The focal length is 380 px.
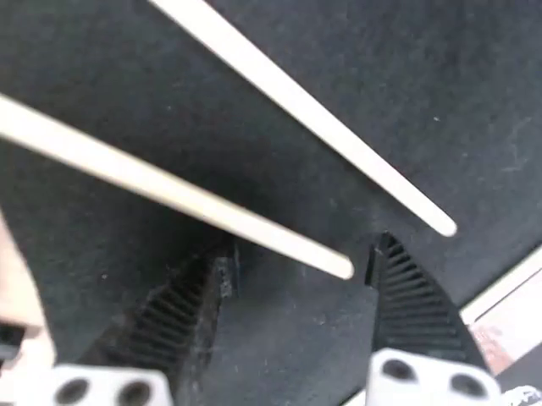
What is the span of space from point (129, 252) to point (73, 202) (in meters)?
0.02

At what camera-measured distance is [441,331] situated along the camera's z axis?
0.285ft

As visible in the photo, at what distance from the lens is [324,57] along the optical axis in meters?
0.10

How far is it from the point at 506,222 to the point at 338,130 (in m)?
0.10

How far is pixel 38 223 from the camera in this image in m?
0.10

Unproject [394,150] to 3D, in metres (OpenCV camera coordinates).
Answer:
(0.040, -0.015, 0.121)

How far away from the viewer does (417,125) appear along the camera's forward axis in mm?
118

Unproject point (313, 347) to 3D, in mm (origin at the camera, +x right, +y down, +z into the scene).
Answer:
(21, 65, 168)

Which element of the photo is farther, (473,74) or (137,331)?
(473,74)

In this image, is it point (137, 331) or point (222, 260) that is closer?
point (137, 331)

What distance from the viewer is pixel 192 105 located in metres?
0.09

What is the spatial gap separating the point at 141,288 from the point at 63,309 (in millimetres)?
23

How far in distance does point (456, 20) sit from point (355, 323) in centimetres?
12.1

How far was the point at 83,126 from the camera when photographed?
0.09 metres

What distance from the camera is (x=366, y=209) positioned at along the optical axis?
13.2cm

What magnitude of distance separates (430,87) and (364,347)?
0.403 ft

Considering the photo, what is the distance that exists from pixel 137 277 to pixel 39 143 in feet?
0.16

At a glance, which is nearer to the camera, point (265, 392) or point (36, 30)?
point (36, 30)

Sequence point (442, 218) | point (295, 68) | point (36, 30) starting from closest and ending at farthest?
point (36, 30), point (295, 68), point (442, 218)

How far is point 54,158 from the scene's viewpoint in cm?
8.9

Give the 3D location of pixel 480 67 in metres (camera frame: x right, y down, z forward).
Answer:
(0.062, -0.038, 0.112)

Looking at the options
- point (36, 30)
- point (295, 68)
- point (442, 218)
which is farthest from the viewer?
point (442, 218)

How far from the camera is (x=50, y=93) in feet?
0.27
